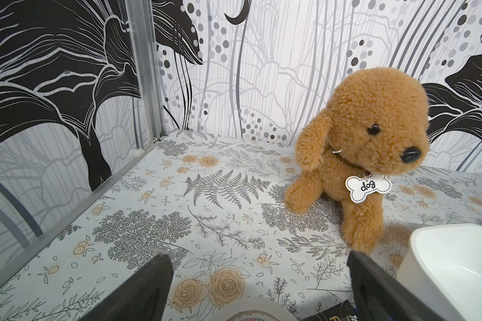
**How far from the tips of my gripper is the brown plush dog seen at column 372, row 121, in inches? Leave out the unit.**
7.8

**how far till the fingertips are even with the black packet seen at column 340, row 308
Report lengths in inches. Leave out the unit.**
1.6

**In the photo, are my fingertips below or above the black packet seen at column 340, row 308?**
above

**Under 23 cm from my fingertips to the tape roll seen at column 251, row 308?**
yes

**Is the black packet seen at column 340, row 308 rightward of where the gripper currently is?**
yes

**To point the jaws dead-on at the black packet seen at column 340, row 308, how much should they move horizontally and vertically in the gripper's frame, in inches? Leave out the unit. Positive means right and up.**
3.3, -5.0

